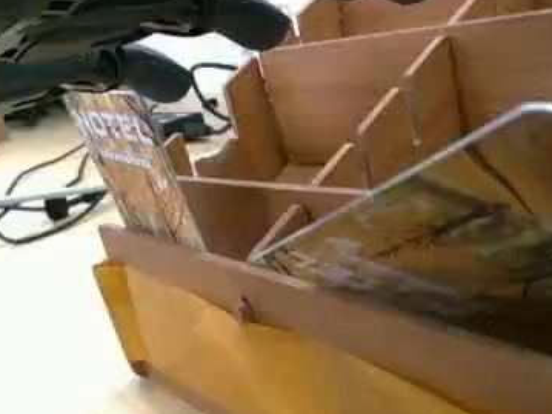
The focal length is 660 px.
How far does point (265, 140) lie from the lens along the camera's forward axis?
11.50 inches

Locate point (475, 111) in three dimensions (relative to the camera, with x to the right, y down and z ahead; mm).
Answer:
(65, -31, 219)

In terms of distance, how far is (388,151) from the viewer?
20.3cm

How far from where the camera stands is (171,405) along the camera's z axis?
24.6cm

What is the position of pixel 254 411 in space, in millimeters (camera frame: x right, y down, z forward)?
(-7, 64, 201)

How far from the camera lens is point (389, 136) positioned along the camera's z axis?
203mm

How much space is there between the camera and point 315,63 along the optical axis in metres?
0.268

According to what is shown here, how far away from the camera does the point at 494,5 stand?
0.231 metres

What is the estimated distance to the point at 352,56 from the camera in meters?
0.252

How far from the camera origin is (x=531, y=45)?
19.8 cm

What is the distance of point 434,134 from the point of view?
214mm
